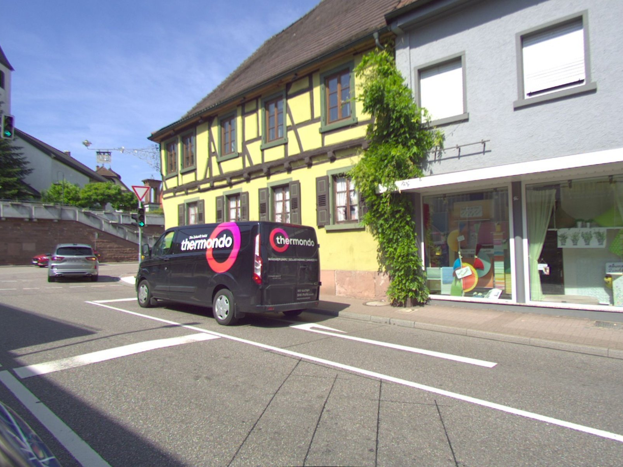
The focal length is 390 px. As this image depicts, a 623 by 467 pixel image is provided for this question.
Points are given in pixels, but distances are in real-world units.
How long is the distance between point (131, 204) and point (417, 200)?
176 ft

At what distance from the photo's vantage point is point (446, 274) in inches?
359

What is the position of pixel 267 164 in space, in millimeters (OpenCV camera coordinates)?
(-1405, -2163, 12601)

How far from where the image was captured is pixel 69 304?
992 cm

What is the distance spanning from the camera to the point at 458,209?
9418 millimetres

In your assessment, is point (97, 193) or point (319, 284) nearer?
point (319, 284)

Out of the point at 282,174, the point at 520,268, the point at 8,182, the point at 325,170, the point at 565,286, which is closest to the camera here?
the point at 520,268

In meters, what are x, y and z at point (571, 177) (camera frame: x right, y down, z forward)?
(4.92, -1.04, 7.21)

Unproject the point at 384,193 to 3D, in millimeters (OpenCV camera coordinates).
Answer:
(1797, -944, 9401)

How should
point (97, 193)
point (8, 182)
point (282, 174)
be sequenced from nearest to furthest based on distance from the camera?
1. point (282, 174)
2. point (8, 182)
3. point (97, 193)

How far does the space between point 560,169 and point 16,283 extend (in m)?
19.5

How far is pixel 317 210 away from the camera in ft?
37.2

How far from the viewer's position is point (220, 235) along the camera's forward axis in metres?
7.58

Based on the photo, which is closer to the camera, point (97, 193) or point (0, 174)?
point (0, 174)

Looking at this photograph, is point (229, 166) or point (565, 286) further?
point (229, 166)

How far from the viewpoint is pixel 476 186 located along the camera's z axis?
8332mm

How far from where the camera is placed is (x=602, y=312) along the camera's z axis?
22.1 feet

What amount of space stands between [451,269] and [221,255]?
17.4ft

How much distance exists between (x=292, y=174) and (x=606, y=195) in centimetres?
795

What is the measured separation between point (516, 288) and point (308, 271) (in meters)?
4.67

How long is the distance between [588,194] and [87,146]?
18.8 meters

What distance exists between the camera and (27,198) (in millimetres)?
38735

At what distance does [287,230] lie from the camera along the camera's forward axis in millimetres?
6658
